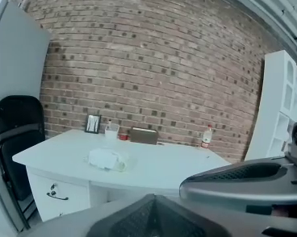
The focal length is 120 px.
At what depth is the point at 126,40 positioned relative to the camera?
0.915 meters

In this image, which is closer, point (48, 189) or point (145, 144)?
point (48, 189)

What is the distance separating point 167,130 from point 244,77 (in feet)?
3.304

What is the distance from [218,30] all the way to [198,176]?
143.4cm

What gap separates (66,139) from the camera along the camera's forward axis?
0.692 metres

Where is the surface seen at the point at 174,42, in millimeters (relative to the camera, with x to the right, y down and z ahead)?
(214, -652, 956)

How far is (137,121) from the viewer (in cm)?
99.5

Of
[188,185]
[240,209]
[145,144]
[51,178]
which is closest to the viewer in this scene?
[240,209]

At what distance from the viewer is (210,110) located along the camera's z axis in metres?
1.055

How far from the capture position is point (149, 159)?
2.075ft

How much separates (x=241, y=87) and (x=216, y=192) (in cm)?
140.6

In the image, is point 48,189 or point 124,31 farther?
point 124,31

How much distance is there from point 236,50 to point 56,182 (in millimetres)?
1741

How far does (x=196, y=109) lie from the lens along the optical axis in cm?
103.8

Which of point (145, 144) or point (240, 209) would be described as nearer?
point (240, 209)

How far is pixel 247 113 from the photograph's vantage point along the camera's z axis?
1107mm

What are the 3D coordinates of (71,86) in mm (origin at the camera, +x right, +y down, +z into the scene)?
(-622, -272, 904)

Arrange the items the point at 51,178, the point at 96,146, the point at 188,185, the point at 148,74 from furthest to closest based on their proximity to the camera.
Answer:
1. the point at 148,74
2. the point at 96,146
3. the point at 51,178
4. the point at 188,185

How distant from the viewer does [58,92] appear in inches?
35.23

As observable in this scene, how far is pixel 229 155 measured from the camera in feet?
3.729

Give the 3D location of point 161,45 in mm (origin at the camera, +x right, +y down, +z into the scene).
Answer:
(105, -607, 949)

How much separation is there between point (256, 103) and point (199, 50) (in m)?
0.895

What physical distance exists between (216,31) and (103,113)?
4.265ft
